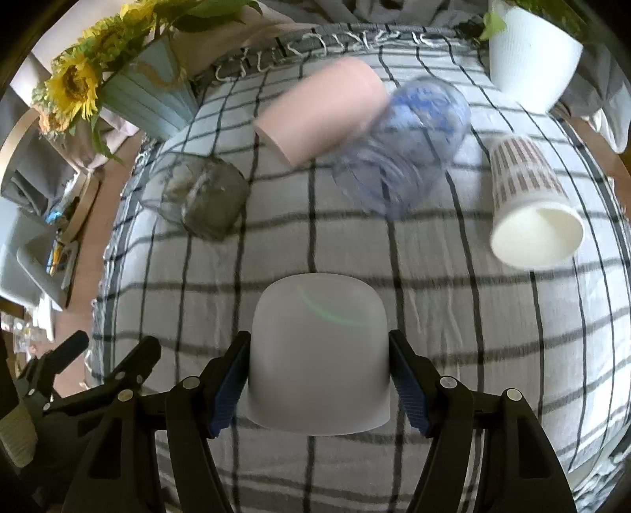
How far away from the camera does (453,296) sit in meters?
0.146

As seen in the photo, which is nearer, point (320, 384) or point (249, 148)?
point (320, 384)

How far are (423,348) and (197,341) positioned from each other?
0.171 meters

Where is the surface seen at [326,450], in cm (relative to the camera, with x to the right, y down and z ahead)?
(0.5, 12.1, 13.2)

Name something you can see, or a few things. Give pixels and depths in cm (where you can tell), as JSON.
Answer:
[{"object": "patterned paper cup", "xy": [529, 204]}, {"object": "frosted white cup", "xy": [318, 355], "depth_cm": 8.6}, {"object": "clear blue-print cup", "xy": [402, 142]}, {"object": "pink cup", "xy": [321, 117], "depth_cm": 16.3}]

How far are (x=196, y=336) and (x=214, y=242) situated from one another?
0.084 meters

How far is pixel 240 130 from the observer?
0.250 m

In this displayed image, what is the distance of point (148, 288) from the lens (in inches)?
8.17

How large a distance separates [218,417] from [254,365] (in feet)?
0.103

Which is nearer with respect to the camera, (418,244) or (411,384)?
(411,384)

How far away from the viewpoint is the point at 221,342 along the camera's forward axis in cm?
17.2

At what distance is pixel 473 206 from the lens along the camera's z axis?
161 mm

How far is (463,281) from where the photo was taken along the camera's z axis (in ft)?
0.484

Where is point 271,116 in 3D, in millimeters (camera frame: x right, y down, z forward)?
(-37, -122, 161)

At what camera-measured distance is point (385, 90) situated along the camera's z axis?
15.7 cm

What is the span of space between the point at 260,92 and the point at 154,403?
0.374 metres

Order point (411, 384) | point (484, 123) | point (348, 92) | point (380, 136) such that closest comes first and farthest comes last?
1. point (411, 384)
2. point (380, 136)
3. point (348, 92)
4. point (484, 123)

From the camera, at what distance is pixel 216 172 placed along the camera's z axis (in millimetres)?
159
